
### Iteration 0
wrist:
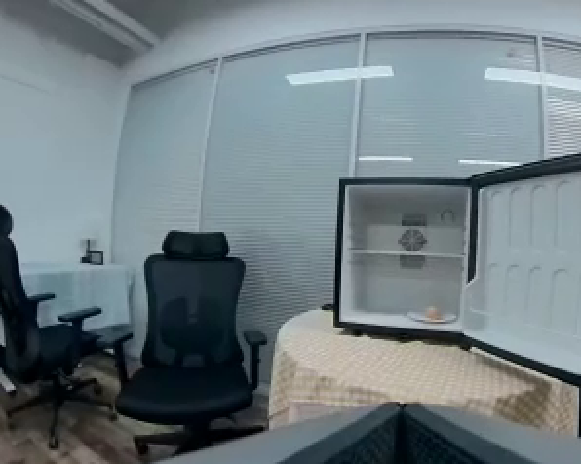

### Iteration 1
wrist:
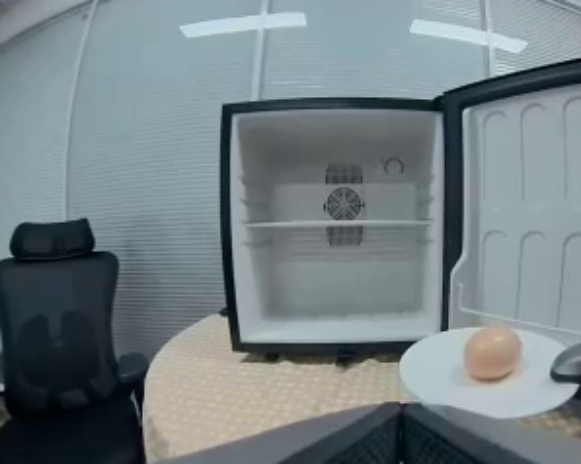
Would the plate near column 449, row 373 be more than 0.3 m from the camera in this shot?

no

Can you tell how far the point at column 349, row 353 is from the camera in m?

0.51 m

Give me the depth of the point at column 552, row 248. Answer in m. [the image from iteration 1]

0.28 m

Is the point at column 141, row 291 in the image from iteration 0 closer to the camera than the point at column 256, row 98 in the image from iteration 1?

no

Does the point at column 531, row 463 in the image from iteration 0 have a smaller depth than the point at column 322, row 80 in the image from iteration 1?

yes

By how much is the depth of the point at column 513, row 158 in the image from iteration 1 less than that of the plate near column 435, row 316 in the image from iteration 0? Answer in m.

0.46 m

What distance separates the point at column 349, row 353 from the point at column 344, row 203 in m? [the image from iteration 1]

0.35 m

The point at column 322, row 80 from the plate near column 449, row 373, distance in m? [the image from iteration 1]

1.35 m

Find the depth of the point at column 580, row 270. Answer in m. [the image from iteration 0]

0.36 m

